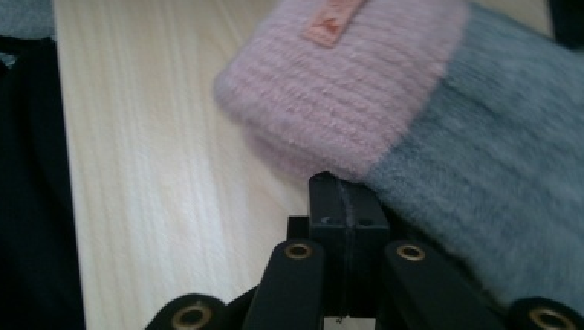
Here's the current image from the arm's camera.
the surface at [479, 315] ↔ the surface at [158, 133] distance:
5.0 inches
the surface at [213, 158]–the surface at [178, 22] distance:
3.1 inches
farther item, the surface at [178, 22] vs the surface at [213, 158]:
the surface at [178, 22]
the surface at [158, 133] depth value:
5.5 inches
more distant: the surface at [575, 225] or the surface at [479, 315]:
the surface at [575, 225]
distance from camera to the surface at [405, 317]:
2.2 inches
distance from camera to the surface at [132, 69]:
6.1 inches
